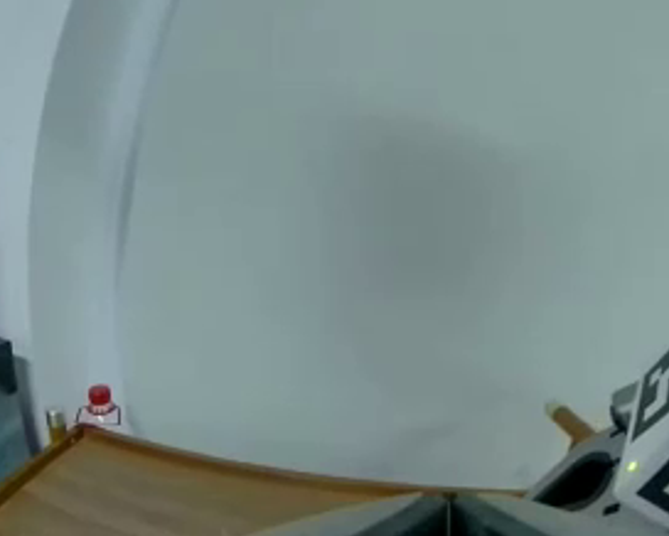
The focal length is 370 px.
Operator: please estimate depth for the surface at x=539, y=158
Robot: Roughly 52.0 centimetres from the viewpoint.
Operator: Any idea how far the white wall seen at x=463, y=121 is from the surface at x=249, y=274?
Robot: Just about 39.8 centimetres.
Operator: The surface at x=667, y=402 from the surface at x=650, y=522, distance?
Robot: My estimate is 6.7 centimetres.
